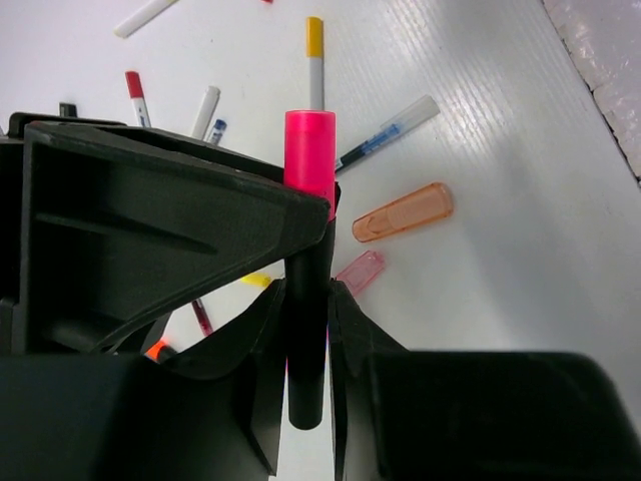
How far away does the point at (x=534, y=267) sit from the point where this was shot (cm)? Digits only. 27.1
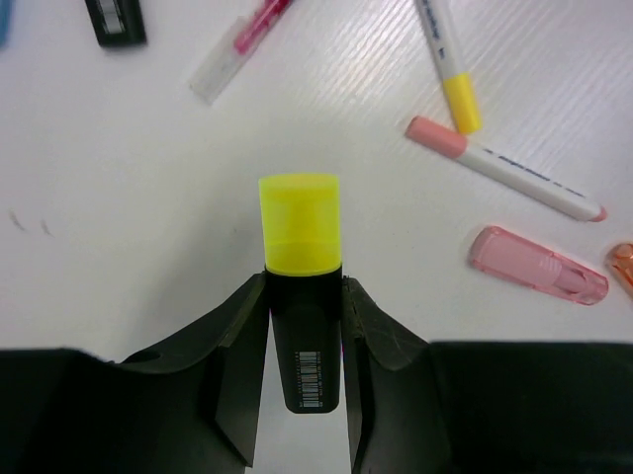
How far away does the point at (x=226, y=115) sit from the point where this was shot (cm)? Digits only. 20.8
